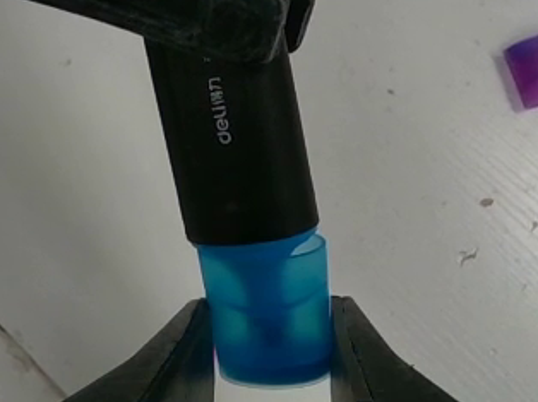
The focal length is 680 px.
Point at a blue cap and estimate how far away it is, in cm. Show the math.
Location: (266, 288)
Opposite edges: (213, 320), (330, 303)
Size in pixels = sqrt((330 - 213)**2 + (320 - 303)**2) = 118 px
Actual size ~ 2.4 cm
Depth = focal length * actual size / size in pixels = 680 * 2.4 / 118 = 13.8 cm
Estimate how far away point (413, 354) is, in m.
0.315
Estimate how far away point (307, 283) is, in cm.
13.2
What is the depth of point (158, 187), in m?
0.332
